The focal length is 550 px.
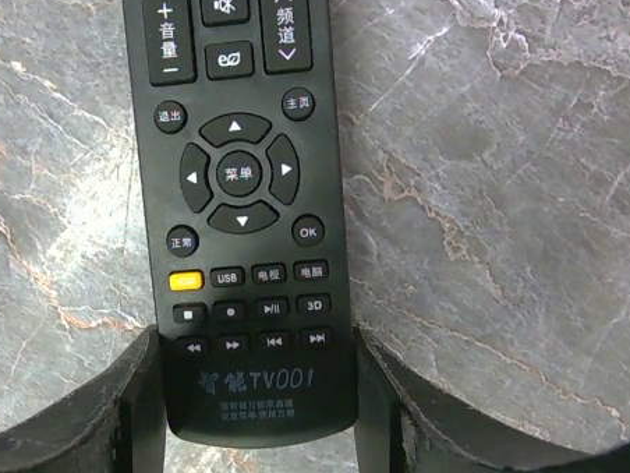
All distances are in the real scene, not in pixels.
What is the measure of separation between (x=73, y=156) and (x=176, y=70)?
0.042 m

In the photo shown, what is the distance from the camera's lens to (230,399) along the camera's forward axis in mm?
130

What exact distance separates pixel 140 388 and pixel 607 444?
0.136 metres

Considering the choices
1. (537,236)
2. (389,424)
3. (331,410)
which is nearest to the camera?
(389,424)

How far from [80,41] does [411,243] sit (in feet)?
0.338

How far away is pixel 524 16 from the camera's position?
14.6 centimetres

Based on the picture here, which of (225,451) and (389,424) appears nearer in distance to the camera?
(389,424)

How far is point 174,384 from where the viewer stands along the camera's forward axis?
0.425ft

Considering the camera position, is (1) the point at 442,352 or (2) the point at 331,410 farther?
(1) the point at 442,352

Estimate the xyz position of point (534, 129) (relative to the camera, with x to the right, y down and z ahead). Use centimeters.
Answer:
(5.7, -2.8, 14.9)

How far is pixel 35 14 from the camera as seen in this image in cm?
14.0

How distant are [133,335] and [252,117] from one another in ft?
0.232

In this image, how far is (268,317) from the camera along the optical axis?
129mm

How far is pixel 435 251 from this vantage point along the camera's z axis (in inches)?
5.96

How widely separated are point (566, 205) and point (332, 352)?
75 millimetres

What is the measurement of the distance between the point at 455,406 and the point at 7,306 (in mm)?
125

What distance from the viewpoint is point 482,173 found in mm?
150

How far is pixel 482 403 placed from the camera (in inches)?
6.17

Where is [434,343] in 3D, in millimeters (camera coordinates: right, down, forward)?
(33, 30, 154)

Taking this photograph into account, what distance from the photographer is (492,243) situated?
15.2 centimetres

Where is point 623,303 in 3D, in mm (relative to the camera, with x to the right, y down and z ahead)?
(85, 19, 155)

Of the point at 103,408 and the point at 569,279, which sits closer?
the point at 103,408

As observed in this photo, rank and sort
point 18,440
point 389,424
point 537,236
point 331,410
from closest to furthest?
point 18,440 < point 389,424 < point 331,410 < point 537,236
